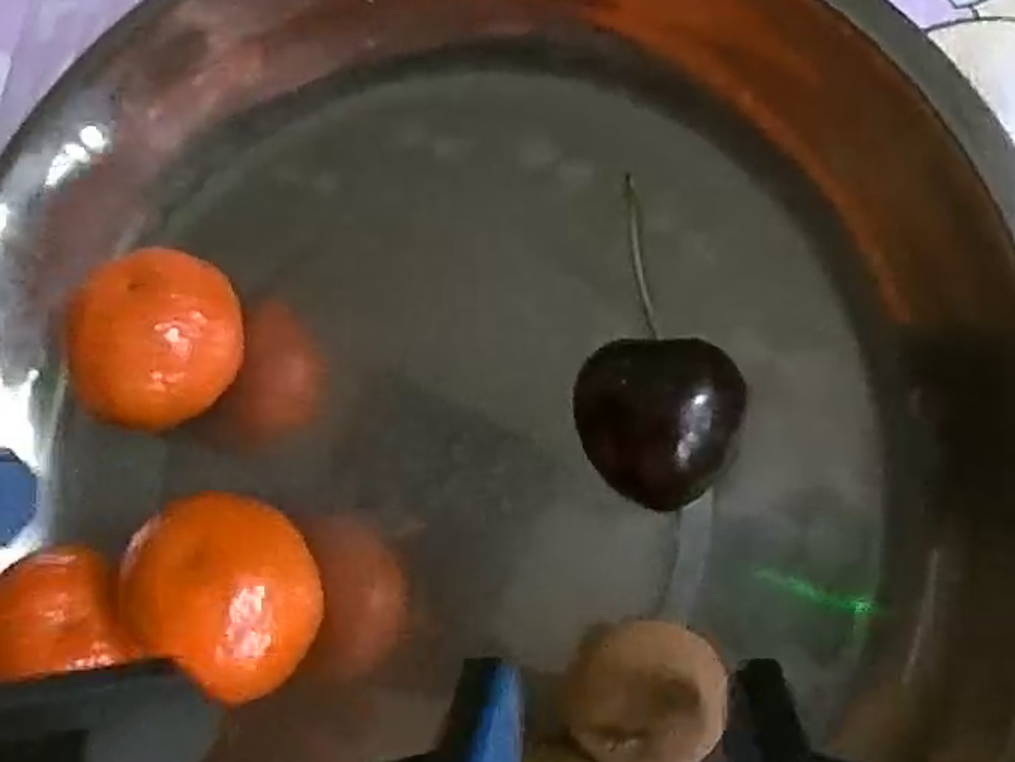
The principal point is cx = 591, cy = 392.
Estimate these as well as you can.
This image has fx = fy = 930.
**Question:** Where would the dark cherry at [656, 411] be in the camera's coordinate system (x right, y down, z forward)? Give x, y, z in centimeters.
**Answer:** (0.7, -0.4, 14.1)

